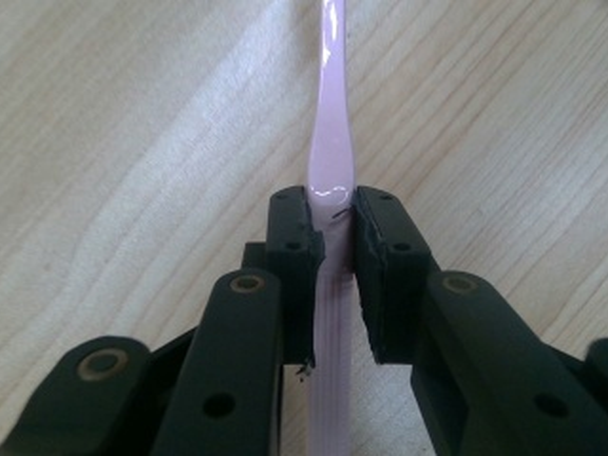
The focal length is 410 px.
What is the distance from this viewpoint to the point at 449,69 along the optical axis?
0.444 feet

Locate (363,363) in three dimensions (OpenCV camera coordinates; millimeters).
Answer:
(21, 47, 142)

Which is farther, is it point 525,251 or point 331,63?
point 525,251

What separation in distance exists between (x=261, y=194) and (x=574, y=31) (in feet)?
0.389

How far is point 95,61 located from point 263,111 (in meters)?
0.053

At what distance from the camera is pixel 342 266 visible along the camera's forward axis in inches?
4.21

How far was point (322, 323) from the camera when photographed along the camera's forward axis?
108 mm

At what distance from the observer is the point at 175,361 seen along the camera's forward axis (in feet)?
0.230

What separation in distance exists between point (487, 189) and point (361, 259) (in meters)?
0.068

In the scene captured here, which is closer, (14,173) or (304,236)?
(304,236)

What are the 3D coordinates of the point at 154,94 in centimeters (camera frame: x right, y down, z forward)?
(-4.7, -4.2, 12.9)

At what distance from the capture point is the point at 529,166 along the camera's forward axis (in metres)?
0.140

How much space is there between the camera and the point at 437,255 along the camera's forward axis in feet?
0.461

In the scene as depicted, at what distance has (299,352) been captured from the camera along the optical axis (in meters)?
0.085

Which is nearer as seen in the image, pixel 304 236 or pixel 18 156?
pixel 304 236

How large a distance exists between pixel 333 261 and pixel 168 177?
0.062 metres

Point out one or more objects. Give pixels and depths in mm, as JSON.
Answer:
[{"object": "pink toothbrush", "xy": [331, 143], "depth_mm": 107}]

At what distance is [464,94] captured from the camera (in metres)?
0.137
